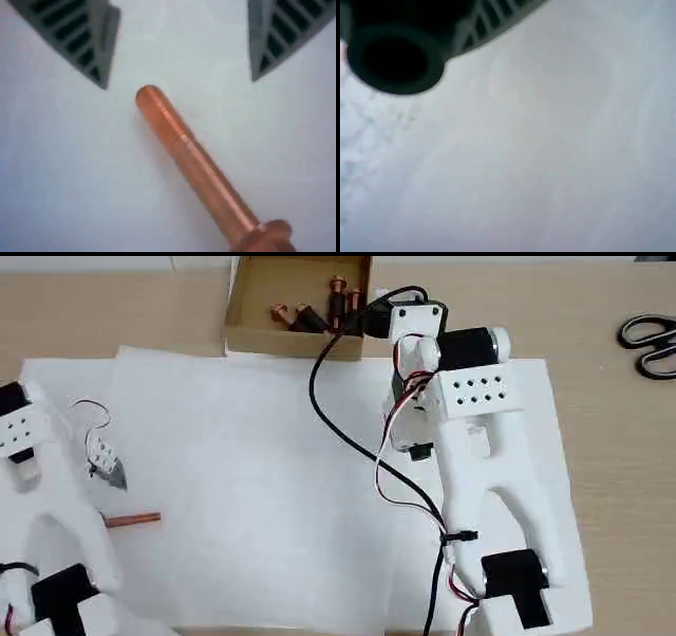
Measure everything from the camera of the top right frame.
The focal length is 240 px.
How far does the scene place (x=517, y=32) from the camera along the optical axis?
0.651 ft
